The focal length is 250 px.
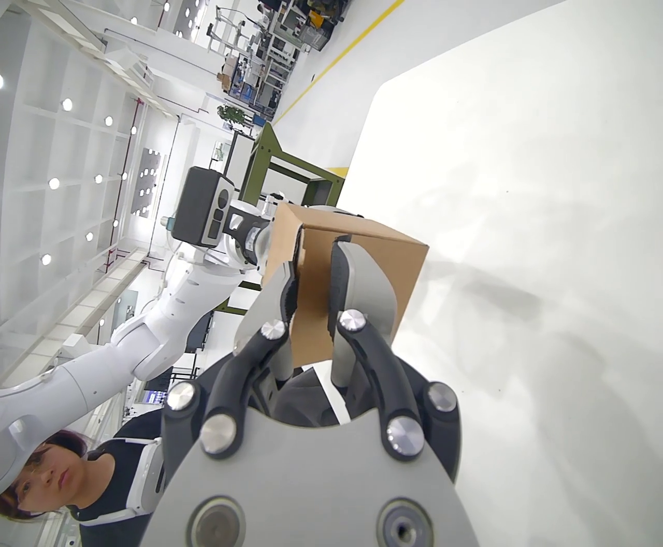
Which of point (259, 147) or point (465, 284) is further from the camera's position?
point (259, 147)

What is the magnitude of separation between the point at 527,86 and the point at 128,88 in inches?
284.03

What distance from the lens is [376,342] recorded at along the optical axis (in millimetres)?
80

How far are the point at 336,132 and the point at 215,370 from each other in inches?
96.71

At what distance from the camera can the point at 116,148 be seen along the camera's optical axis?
513.9cm

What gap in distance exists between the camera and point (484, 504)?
191mm

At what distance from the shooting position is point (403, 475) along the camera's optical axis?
0.159 feet

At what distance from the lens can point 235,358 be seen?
7.7 cm

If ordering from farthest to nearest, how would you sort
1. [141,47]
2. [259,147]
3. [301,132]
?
[141,47] > [301,132] > [259,147]

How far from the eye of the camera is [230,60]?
13.303 feet

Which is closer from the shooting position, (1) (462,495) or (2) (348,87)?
(1) (462,495)

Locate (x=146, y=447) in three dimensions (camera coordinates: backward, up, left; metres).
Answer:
(-0.591, -0.479, 0.466)

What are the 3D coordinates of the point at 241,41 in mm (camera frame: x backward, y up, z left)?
(-4102, 3924, 1501)

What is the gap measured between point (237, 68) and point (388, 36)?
3.527 metres

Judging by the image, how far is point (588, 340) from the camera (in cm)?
15.9

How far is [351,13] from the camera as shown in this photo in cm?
258.8

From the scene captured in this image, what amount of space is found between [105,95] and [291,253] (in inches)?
272.17

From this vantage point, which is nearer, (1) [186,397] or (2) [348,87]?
(1) [186,397]

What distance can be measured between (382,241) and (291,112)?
4.501 meters

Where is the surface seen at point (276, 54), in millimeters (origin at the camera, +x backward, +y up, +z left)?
(-3991, 3552, 833)

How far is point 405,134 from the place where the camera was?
395 millimetres

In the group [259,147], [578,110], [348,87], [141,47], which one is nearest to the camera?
[578,110]

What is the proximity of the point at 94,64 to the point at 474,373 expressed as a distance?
6.692 meters
